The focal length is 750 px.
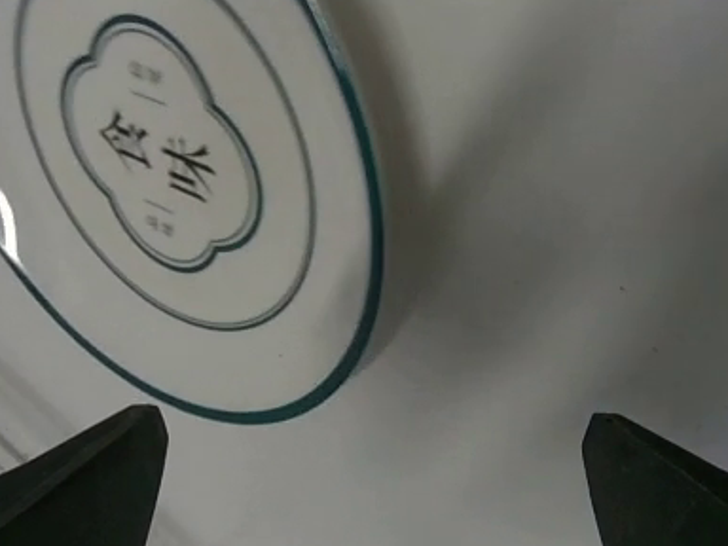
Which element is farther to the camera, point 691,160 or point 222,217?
point 222,217

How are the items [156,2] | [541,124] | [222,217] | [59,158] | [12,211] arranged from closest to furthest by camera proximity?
1. [541,124]
2. [156,2]
3. [222,217]
4. [59,158]
5. [12,211]

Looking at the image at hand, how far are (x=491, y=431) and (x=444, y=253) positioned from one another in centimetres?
5.4

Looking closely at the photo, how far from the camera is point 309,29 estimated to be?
17.6cm

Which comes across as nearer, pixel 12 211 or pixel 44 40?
pixel 44 40

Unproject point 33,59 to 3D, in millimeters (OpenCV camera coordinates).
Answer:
(-104, -67, 240)

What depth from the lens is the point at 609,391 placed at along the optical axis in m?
0.176

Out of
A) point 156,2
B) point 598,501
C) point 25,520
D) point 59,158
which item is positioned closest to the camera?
point 25,520

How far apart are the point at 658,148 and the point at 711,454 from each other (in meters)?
0.074

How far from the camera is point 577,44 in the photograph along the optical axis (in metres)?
0.145

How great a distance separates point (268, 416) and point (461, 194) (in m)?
0.108

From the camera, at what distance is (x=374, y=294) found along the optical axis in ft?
0.638

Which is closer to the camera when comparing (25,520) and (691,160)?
(25,520)

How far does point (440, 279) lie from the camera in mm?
189

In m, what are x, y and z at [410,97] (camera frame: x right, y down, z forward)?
(0.011, -0.039, 0.171)

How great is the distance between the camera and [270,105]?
19.4 centimetres

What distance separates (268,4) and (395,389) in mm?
109

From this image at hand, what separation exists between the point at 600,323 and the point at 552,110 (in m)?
0.050

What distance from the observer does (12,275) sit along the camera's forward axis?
0.316 metres

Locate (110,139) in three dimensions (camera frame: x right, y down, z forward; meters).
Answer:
(-0.079, -0.041, 0.236)

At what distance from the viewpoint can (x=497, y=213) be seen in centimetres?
17.2

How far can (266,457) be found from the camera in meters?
0.272

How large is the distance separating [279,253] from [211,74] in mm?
52
